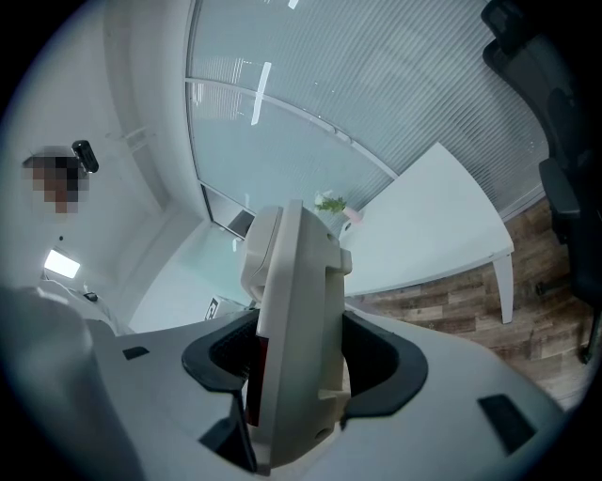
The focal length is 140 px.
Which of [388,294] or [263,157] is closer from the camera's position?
[263,157]

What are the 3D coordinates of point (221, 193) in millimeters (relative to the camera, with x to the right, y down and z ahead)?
(-892, -515, 1421)

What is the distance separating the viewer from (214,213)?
83.23 inches

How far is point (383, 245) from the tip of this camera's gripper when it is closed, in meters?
0.508

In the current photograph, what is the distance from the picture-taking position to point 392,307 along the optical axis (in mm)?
1008

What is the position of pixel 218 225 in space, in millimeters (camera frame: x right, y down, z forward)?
(-1384, -221, 2172)

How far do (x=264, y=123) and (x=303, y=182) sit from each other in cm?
46.8

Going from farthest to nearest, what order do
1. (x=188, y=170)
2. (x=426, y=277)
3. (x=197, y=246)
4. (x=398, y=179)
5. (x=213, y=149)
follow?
(x=197, y=246), (x=188, y=170), (x=213, y=149), (x=398, y=179), (x=426, y=277)

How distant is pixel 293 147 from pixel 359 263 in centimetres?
77.1

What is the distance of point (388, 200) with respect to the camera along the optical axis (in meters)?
0.620

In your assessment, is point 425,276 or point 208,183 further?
point 208,183

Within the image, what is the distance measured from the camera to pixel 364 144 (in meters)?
0.629

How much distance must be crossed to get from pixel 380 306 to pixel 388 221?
3.168ft

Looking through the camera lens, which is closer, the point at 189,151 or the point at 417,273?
the point at 417,273

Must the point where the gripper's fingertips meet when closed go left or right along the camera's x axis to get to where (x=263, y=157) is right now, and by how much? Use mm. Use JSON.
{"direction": "left", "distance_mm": 264}

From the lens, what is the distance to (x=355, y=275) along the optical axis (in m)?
0.572

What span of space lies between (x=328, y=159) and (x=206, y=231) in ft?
7.096

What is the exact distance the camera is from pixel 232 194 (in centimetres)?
137.6

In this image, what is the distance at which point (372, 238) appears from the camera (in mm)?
597

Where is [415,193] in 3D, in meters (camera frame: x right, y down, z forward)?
(0.439, -0.175, 0.449)

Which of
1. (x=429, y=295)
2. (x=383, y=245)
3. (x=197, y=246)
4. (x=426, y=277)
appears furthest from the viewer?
(x=197, y=246)

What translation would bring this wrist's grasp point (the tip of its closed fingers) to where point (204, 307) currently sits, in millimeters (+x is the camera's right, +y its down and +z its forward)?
(-1335, 898, 1524)

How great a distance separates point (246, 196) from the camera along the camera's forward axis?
131.5 centimetres

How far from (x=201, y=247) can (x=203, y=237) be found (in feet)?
0.578

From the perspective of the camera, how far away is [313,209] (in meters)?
1.113

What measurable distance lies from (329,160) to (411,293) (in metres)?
1.150

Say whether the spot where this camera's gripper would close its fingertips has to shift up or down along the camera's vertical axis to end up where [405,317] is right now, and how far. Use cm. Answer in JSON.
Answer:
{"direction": "down", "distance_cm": 53.7}
